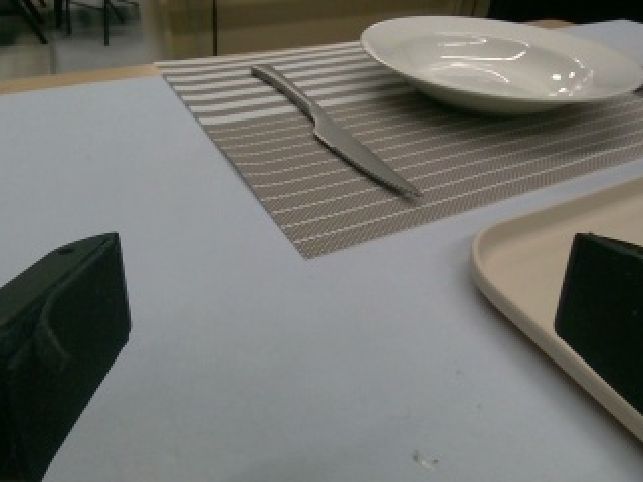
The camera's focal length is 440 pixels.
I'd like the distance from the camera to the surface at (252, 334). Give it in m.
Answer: Roughly 0.166m.
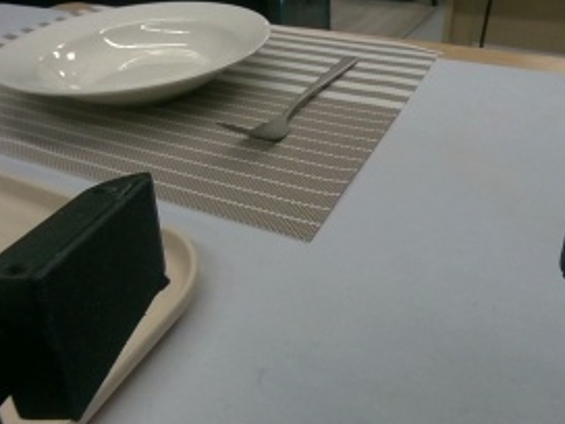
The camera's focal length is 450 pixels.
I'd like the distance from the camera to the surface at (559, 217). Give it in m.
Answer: Roughly 0.213m.
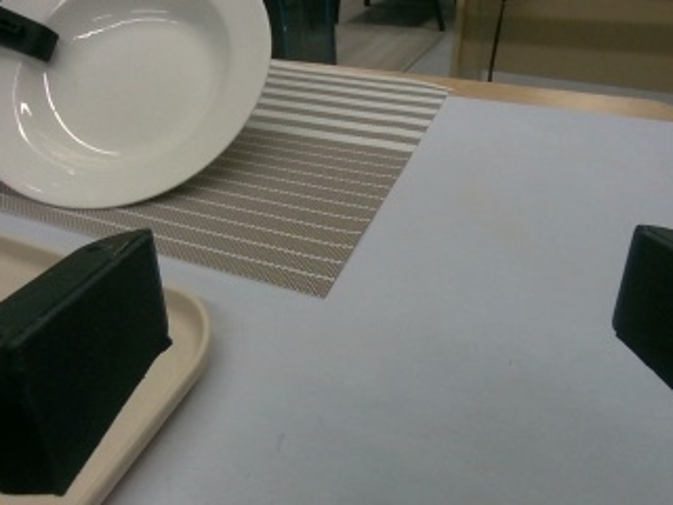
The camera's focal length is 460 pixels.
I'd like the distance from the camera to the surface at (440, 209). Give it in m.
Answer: Roughly 0.268m.
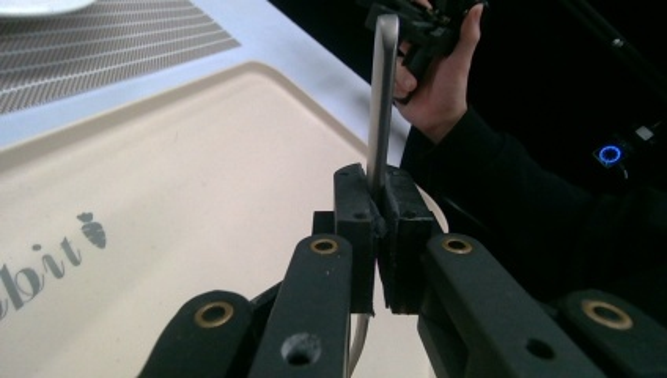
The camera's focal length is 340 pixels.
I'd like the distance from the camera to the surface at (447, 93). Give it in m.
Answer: Roughly 0.411m.
